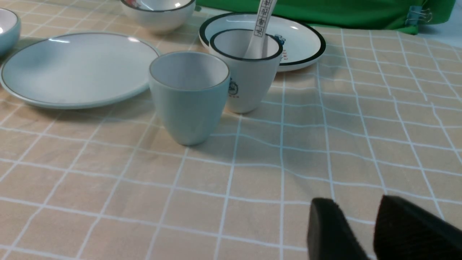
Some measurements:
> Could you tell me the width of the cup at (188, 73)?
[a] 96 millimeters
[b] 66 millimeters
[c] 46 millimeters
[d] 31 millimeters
[b]
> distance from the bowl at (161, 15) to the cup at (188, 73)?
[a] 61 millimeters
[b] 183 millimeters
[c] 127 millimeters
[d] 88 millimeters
[b]
